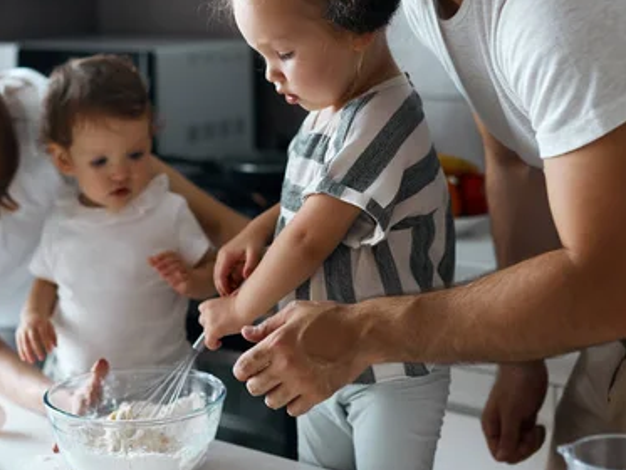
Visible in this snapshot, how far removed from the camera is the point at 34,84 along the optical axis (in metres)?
1.92

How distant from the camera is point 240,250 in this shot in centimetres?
154

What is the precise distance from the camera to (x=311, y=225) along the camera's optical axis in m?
1.41

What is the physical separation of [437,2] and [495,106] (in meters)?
0.15

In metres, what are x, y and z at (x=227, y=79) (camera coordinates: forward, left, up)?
(2.66, 0.19, 0.35)

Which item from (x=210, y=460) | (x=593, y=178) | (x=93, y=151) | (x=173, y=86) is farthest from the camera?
(x=173, y=86)

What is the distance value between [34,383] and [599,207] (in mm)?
823

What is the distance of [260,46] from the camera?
1.43 metres

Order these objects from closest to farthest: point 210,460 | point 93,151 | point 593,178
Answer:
point 593,178
point 210,460
point 93,151

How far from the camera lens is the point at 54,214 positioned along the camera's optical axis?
1.76 meters

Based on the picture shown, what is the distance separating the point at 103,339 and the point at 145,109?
0.34 metres

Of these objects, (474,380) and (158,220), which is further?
(474,380)

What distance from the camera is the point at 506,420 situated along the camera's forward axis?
1615 millimetres

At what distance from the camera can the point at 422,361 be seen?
1226 millimetres

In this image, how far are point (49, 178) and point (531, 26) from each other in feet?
3.19

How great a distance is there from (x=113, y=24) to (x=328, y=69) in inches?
71.1

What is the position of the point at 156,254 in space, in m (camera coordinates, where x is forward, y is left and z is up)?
(1.70, 0.22, -0.03)

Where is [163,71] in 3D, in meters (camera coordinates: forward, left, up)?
(2.48, 0.31, 0.34)

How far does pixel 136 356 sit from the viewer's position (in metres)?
1.71

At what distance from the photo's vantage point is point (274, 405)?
4.02ft

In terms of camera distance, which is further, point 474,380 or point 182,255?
point 474,380

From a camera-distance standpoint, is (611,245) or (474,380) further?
(474,380)

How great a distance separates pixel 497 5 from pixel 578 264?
0.26 metres
